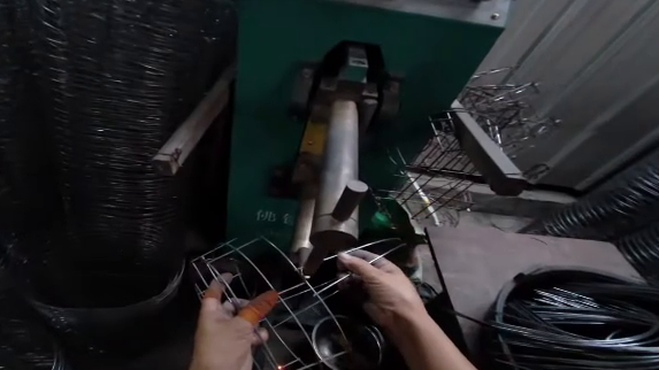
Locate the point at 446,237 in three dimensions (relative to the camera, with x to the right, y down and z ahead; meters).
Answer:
(0.256, 0.159, 0.857)

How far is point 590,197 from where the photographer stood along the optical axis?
54.41 inches

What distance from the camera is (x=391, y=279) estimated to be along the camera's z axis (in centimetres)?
40.3

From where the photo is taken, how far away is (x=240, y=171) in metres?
0.748

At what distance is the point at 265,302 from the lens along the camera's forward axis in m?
0.359

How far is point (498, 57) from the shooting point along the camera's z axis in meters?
1.144

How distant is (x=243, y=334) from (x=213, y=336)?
0.027m

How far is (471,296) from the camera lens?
27.65 inches

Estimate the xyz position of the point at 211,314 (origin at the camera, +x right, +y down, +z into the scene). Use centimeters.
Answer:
(-11.9, 17.2, 34.8)

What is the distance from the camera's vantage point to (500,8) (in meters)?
0.508

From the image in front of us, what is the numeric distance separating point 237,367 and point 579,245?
2.889ft

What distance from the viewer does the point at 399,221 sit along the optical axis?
99.5 centimetres

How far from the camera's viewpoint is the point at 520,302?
64.1 centimetres

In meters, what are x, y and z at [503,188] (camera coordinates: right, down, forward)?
(0.191, 0.006, 0.441)
